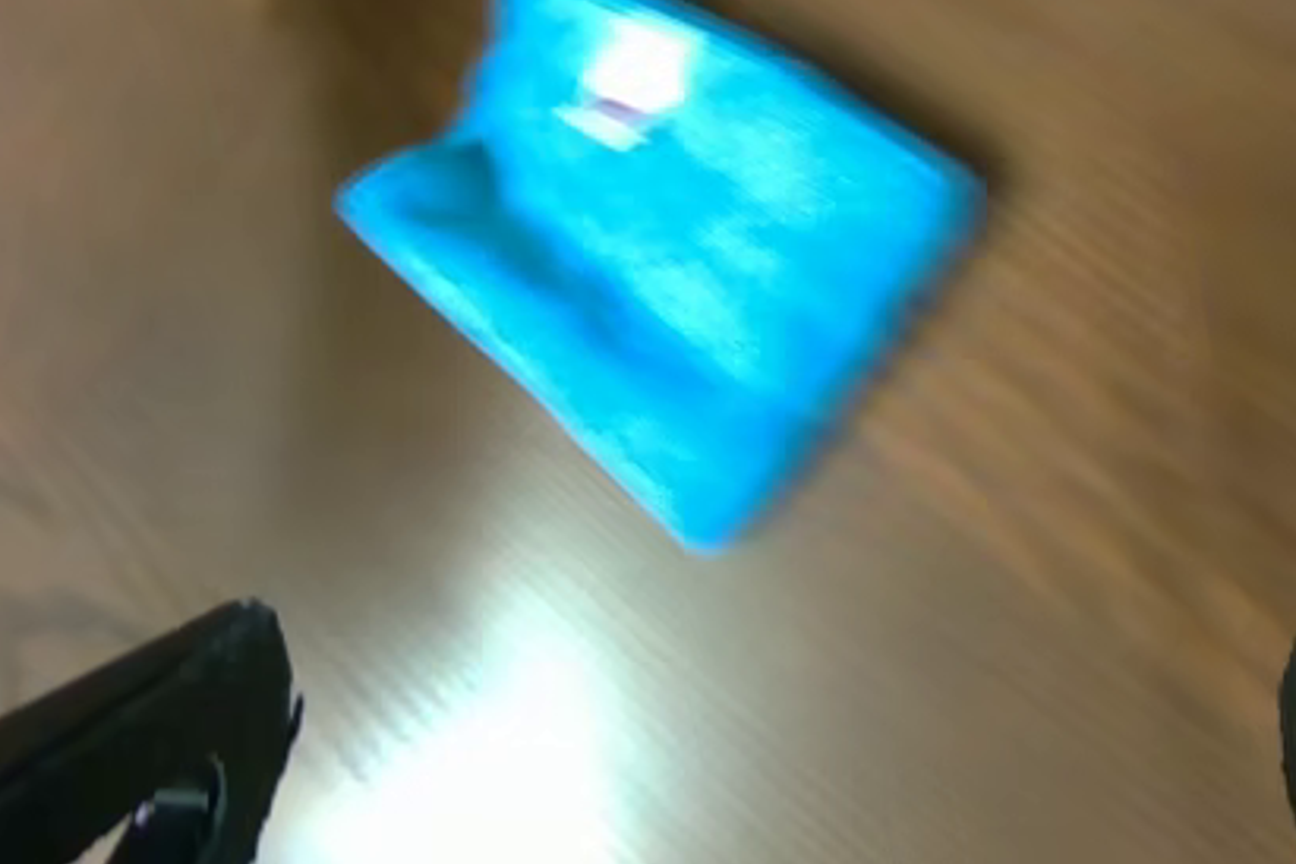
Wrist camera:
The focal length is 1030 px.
the blue cloth width (real)	5.9 inches
the blue cloth camera range	11.5 inches
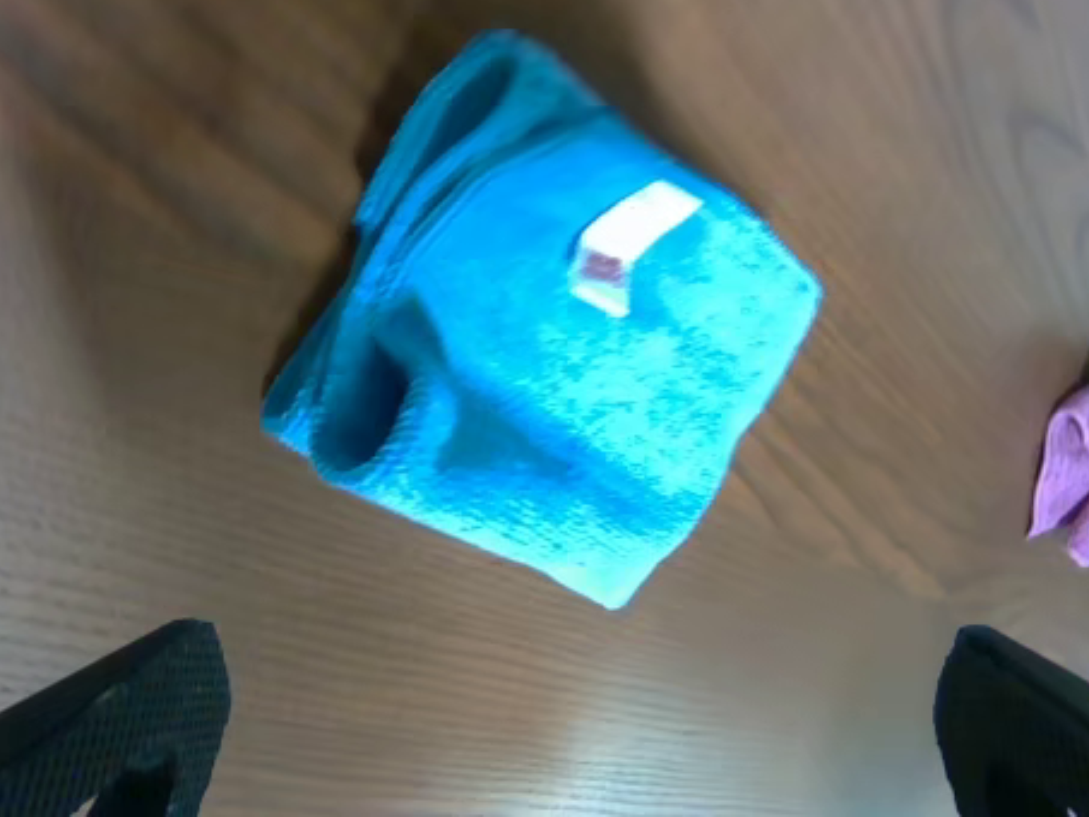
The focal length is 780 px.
the blue cloth camera range	7.9 inches
